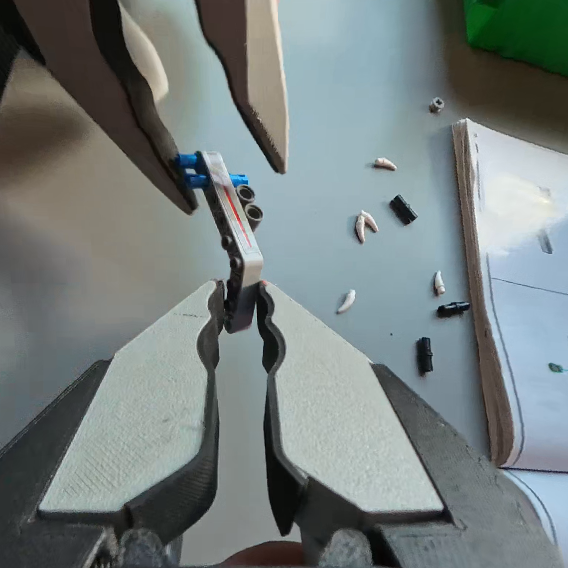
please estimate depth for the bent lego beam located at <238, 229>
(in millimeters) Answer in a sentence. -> I'd say 134 millimeters.
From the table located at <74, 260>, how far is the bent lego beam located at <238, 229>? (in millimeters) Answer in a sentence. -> It comes to 74 millimeters.
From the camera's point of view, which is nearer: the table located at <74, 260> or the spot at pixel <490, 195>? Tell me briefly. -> Closer: the table located at <74, 260>
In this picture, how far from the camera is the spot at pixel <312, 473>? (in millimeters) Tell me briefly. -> Somewhere near 67 millimeters.
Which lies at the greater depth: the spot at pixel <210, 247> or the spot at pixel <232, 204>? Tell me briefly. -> The spot at pixel <210, 247>.
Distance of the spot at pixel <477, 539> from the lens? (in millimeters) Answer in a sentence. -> It's about 60 millimeters away.
